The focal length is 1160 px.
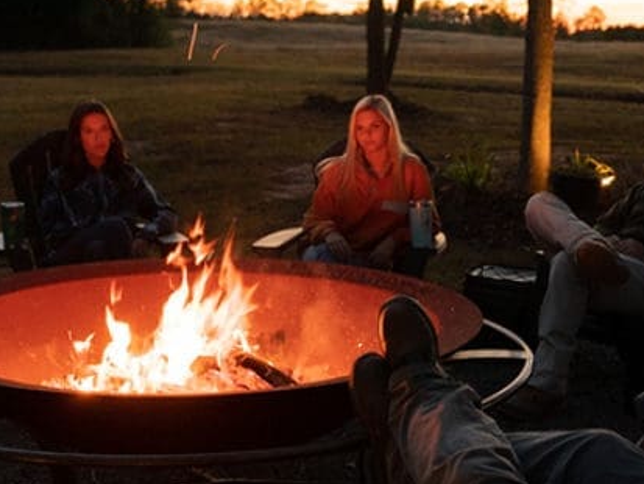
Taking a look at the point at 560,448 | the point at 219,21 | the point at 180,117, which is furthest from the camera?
the point at 219,21

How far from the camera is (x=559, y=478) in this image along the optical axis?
2.50m

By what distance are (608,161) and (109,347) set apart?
357 inches

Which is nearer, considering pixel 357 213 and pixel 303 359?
pixel 303 359

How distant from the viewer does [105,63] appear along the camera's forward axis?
28874 mm

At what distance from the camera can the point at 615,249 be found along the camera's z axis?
499 centimetres

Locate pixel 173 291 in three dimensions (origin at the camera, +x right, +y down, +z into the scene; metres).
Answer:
(-0.52, 0.17, 4.09)

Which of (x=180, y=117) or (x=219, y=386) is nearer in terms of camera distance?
(x=219, y=386)

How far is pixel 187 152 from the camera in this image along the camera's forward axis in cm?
1364

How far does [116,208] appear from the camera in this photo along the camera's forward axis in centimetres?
565

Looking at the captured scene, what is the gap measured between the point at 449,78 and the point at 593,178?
18756mm

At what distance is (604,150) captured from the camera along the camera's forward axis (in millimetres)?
13533

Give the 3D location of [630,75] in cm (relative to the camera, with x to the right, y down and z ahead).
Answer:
(713, -383, 2691)

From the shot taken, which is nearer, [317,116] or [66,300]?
[66,300]

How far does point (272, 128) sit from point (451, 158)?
234 inches

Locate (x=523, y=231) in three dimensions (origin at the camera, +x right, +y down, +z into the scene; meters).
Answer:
(1.52, -0.08, 8.76)

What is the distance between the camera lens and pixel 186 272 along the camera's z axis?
13.4 feet

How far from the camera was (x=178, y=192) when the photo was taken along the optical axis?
36.3ft

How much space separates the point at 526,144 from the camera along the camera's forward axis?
9.28m

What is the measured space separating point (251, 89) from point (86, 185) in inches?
658

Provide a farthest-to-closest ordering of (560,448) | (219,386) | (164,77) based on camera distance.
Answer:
(164,77) → (219,386) → (560,448)

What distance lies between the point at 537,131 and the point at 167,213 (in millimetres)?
4371

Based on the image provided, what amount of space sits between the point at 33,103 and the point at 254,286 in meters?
15.3
